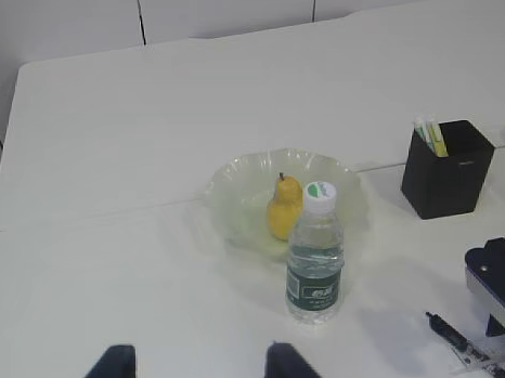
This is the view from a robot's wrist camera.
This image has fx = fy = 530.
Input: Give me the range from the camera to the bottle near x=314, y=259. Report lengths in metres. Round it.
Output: Roughly 0.55 metres.
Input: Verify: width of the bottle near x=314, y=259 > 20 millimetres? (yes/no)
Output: Yes.
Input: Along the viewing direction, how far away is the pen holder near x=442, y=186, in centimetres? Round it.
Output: Roughly 69 centimetres.
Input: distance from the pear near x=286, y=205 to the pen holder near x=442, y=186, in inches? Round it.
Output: Roughly 8 inches.
